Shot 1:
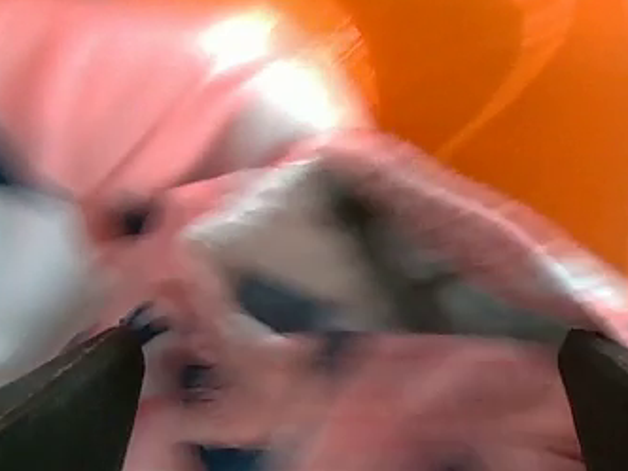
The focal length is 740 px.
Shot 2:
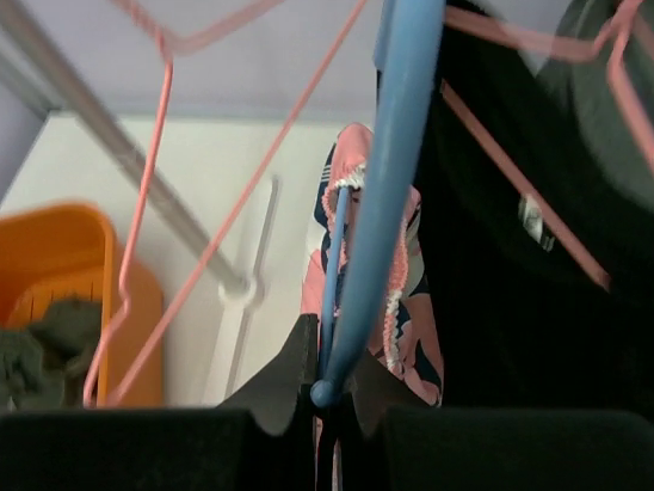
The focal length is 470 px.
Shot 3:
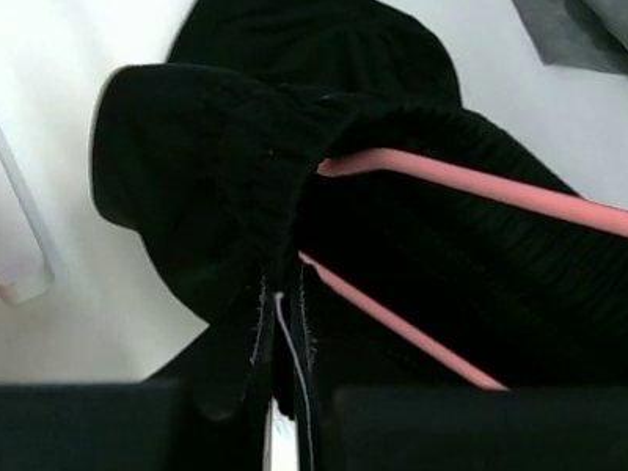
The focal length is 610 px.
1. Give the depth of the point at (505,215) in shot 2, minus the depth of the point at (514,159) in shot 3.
15.4 centimeters
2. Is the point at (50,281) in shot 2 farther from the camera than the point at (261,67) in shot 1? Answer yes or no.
yes
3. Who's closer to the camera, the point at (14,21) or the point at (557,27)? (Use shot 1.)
the point at (14,21)
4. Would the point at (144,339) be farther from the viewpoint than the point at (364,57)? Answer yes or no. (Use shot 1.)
no
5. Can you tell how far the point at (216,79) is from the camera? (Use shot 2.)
76.2 centimeters
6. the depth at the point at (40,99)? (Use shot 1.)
15.2 centimeters
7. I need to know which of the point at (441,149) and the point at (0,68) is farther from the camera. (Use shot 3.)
the point at (0,68)
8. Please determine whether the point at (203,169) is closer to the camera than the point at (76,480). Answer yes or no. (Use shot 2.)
no
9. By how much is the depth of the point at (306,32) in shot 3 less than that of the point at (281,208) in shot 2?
27.8 centimeters
